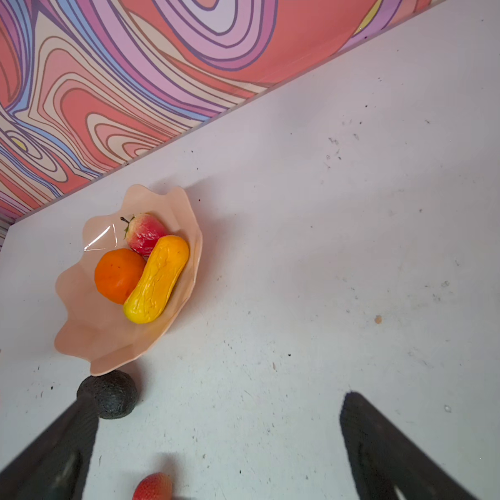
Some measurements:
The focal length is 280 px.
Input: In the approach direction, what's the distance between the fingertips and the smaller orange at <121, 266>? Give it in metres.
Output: 0.266 m.
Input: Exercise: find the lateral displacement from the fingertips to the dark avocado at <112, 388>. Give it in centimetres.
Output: 11.8 cm left.
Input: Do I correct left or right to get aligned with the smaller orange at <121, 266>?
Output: Left.
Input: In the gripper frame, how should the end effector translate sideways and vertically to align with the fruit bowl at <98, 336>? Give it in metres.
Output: 0.161 m left, 0.192 m down.
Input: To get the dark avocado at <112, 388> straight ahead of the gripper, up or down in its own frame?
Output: Down.
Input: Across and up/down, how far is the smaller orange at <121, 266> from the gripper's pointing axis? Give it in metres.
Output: 0.124 m left, 0.103 m down.
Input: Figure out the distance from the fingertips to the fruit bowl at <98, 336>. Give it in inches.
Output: 13.6 in.
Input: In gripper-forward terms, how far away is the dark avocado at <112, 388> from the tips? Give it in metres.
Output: 0.163 m.
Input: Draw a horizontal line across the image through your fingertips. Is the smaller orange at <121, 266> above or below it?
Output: Above.
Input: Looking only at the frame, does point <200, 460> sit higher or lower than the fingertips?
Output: Lower.
